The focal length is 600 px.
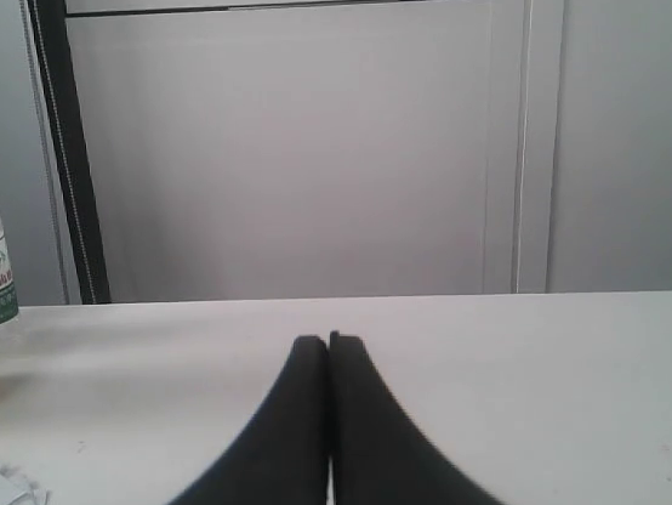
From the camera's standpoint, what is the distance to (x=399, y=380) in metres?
0.569

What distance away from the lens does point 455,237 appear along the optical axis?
3.516 feet

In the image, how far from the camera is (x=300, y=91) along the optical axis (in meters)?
1.003

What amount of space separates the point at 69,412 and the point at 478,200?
0.741 metres

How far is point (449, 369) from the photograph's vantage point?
585 millimetres

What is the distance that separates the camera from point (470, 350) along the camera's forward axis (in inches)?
24.35

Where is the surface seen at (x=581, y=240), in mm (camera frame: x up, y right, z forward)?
(21, 427, 1059)

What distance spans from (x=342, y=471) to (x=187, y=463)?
426 mm

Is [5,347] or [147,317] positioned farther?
[147,317]

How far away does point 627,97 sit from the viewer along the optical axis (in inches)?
38.42

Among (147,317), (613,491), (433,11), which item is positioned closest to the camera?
(613,491)

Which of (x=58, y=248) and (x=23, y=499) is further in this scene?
(x=58, y=248)

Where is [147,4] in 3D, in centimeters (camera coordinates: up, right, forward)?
(41.1, -31.2, 96.6)

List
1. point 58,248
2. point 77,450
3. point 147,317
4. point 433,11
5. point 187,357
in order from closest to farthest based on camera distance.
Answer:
point 77,450, point 187,357, point 147,317, point 433,11, point 58,248

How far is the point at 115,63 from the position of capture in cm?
100.3

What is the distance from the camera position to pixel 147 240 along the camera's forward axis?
3.660 ft

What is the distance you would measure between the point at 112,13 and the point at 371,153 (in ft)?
1.632

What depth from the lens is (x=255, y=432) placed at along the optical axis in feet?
0.270

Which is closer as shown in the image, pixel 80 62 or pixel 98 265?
pixel 80 62

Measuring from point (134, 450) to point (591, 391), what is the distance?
39.1cm

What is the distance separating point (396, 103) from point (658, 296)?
494 mm

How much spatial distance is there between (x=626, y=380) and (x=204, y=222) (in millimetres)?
755

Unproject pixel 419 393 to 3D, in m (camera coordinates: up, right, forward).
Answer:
(-0.126, 0.074, 0.547)
